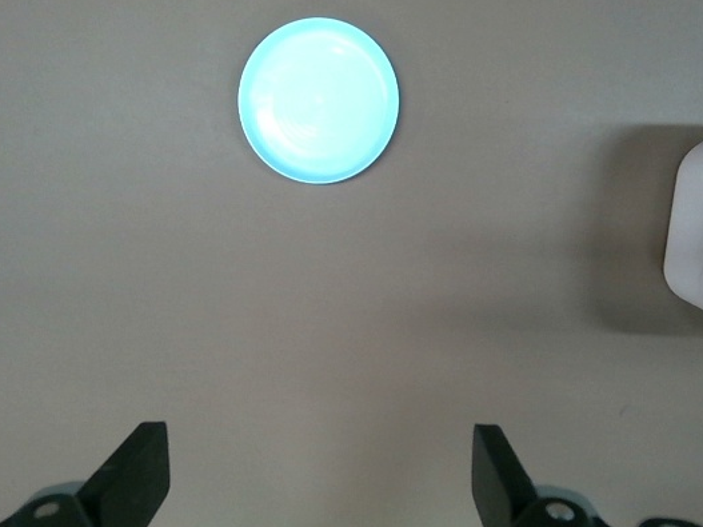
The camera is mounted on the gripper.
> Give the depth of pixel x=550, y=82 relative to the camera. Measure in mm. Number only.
599
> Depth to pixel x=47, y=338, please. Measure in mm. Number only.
670
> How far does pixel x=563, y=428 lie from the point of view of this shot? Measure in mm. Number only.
677
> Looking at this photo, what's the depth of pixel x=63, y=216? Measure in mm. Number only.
641
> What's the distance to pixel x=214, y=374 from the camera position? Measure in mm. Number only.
674
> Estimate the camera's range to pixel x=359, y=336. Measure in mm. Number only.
660
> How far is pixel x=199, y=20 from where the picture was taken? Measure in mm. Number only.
596
